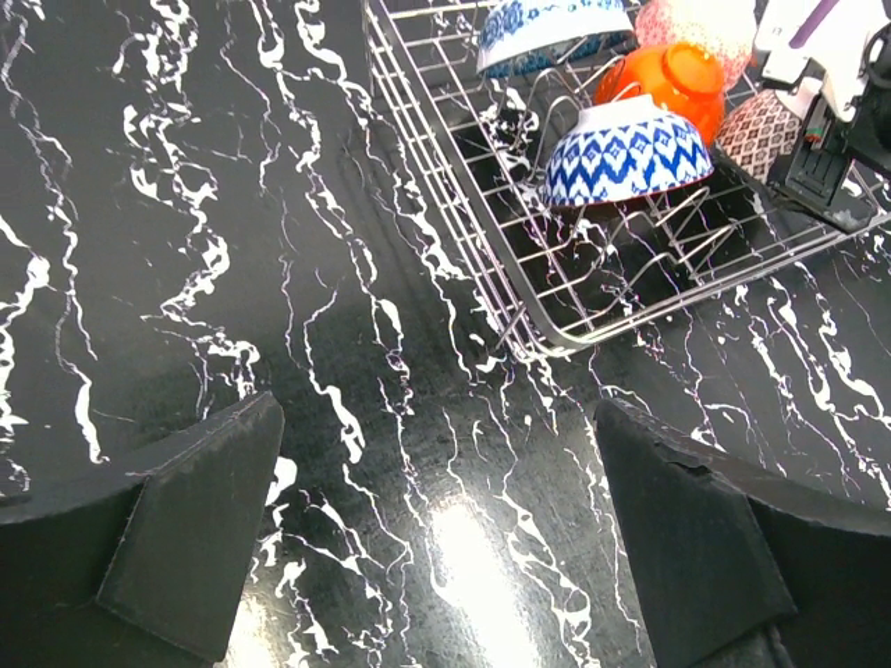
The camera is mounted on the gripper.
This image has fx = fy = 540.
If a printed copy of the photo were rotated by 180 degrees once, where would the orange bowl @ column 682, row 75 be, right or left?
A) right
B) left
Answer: B
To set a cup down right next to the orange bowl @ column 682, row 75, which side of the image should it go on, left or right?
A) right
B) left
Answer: A
